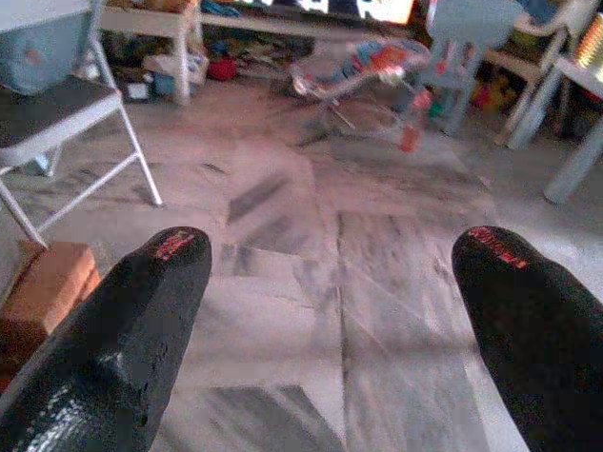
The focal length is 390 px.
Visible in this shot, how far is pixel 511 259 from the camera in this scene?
0.080 metres

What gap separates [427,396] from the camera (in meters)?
0.889

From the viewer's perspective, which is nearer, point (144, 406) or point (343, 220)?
point (144, 406)

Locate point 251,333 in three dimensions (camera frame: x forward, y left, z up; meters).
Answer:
(0.946, 0.123, -0.265)

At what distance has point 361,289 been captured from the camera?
43.49 inches

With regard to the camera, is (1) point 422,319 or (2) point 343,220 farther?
(2) point 343,220

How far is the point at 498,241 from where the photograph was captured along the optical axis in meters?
0.088

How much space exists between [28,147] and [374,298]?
0.903 metres

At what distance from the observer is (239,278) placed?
1.069m

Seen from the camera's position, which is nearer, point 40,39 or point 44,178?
point 40,39

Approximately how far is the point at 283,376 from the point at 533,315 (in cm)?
87.8

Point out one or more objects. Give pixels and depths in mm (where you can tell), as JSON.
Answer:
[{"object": "brick", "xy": [49, 284], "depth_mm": 755}, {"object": "baby bouncer", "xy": [362, 69]}]

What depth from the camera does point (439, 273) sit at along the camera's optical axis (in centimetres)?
120.1

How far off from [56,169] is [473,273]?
1.536 metres

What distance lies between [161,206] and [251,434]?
76.2cm

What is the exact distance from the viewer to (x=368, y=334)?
993 mm

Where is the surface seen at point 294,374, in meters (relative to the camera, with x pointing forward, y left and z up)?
(0.887, 0.015, -0.343)

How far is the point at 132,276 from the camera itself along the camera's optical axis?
0.070 metres
